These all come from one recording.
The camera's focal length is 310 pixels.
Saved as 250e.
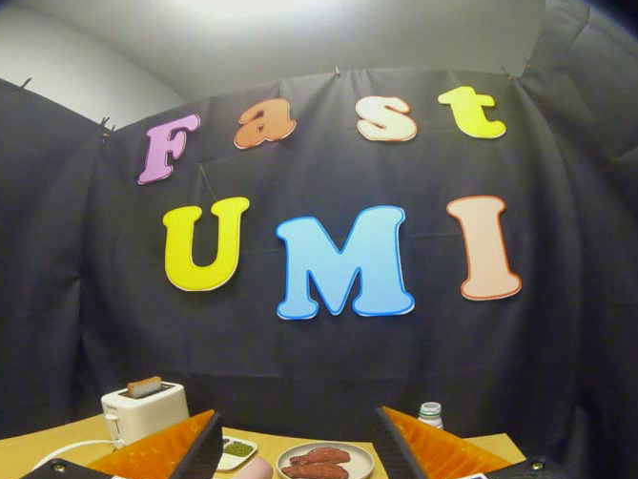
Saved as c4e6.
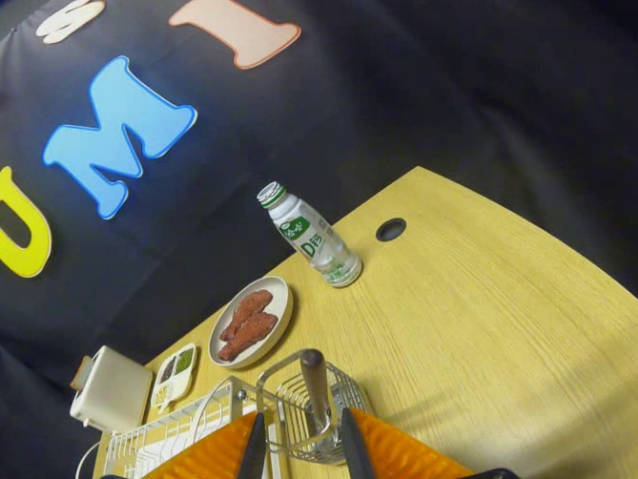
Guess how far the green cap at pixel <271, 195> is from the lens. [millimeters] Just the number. 378
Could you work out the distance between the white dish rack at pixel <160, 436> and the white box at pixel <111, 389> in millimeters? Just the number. 192
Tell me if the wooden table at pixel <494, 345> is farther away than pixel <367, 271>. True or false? False
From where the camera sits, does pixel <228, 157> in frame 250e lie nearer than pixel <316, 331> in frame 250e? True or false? False
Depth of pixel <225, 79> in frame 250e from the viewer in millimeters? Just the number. 2061
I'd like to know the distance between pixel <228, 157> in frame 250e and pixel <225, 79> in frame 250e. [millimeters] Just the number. 1589
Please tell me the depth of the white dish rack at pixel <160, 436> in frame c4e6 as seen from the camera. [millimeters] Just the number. 407
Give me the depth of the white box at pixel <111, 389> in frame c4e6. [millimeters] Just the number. 494
